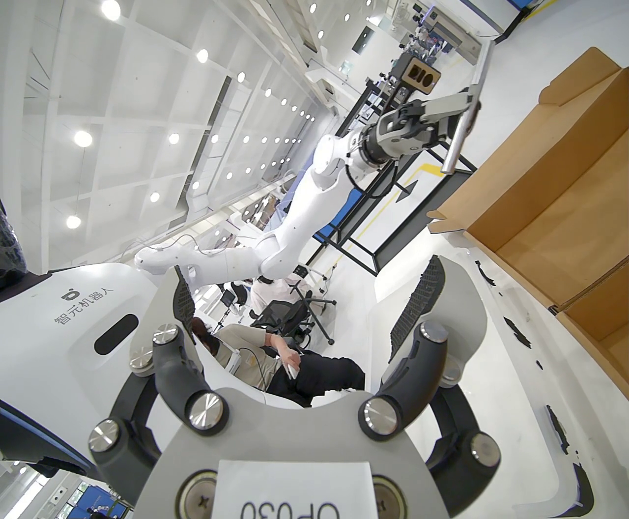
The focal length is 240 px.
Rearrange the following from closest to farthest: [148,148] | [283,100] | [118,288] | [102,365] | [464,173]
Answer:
[102,365], [118,288], [464,173], [148,148], [283,100]

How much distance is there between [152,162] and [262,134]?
2.71 m

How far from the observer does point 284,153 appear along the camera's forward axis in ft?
19.87

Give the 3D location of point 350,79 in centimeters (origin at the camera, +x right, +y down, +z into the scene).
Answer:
(108.6, -379.9, 504.1)

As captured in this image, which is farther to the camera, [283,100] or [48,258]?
[283,100]

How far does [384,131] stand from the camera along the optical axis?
33.3cm

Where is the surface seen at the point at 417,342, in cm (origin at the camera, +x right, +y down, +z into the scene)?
(3.6, 2.7, 7.1)

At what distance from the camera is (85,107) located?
264.7cm

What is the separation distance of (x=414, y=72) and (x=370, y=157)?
0.13 m

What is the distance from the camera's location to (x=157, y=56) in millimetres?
2967

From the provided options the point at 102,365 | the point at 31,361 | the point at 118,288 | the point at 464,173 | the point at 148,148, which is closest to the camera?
the point at 31,361

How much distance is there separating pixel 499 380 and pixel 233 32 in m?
5.22

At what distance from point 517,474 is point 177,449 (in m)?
0.33

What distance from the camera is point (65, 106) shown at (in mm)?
2465

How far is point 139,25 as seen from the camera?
2.59 meters

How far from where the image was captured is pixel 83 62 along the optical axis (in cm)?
236.0

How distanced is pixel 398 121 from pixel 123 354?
47.7 cm

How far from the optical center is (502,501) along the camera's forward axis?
199 mm

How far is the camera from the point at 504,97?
2.06m

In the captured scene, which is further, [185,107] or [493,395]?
[185,107]

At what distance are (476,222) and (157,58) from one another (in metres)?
4.21

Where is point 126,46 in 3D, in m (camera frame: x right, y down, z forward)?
(-2.006, -2.423, 2.613)

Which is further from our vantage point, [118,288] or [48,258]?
[48,258]
